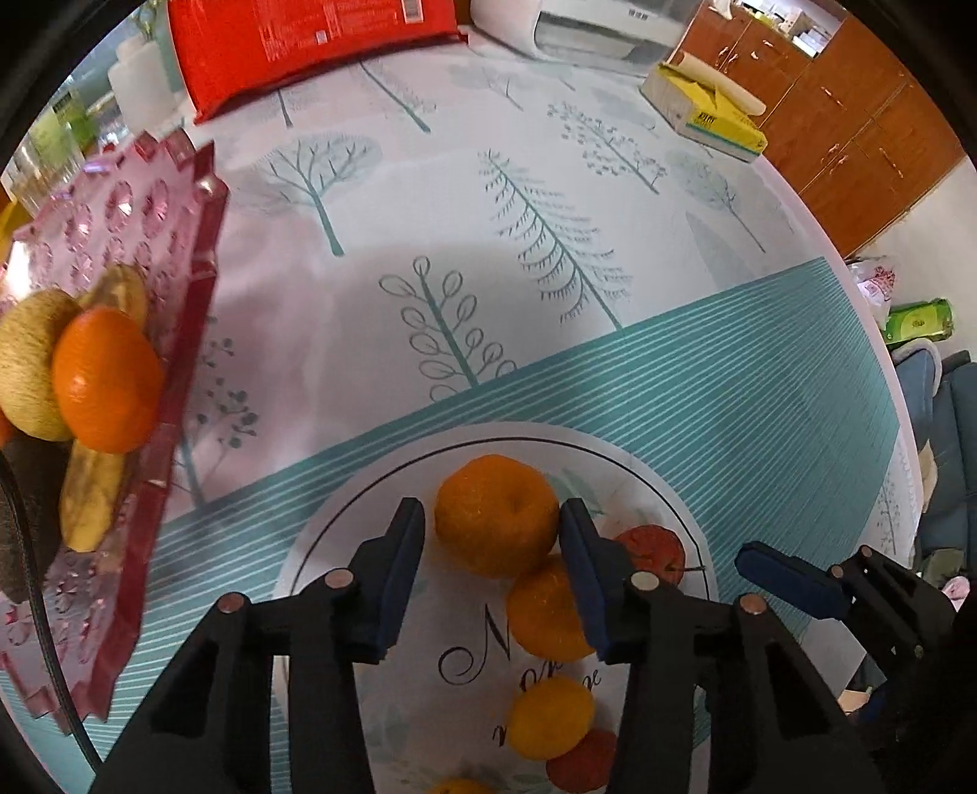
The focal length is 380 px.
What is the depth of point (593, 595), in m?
0.078
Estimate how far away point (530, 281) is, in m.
0.176
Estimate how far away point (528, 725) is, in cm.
9.9
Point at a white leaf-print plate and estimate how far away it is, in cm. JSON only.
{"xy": [435, 701], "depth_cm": 11.5}
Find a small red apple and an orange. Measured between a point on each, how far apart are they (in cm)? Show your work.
Small red apple: at (656, 549), depth: about 12.3 cm
Orange: at (496, 511), depth: about 10.5 cm
Difference across the image: about 6.5 cm
Depth difference = 12.3 - 10.5 = 1.8 cm
Straight-line distance = sqrt(difference across the image^2 + depth difference^2) = sqrt(6.5^2 + 1.8^2) = 6.7 cm
